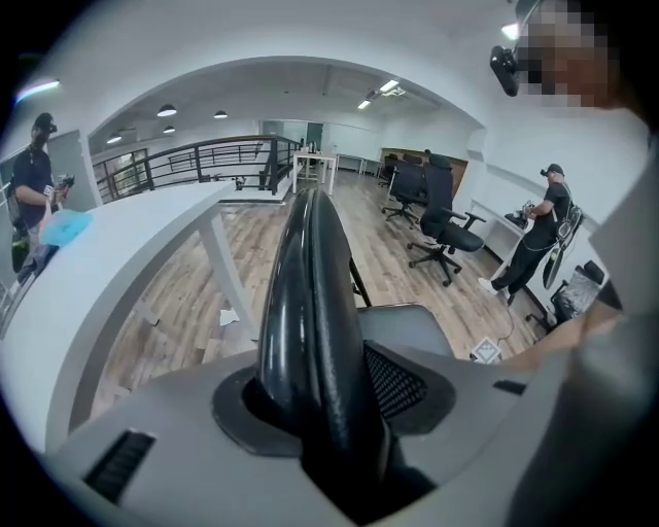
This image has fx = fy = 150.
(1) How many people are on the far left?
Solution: One person
(2) What's the z-distance of point 214,329 from the camera?
Solution: 76.6 cm
(3) In this image, which is closer: the backrest near 438,187 or point 436,349?
Solution: point 436,349
(4) From this vantage point, how far off is the office chair near 449,232?
Solution: 117.5 cm
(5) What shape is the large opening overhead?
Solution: It is a wide, curved arch.
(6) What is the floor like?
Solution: The floor is covered in light brown wood-look planks.
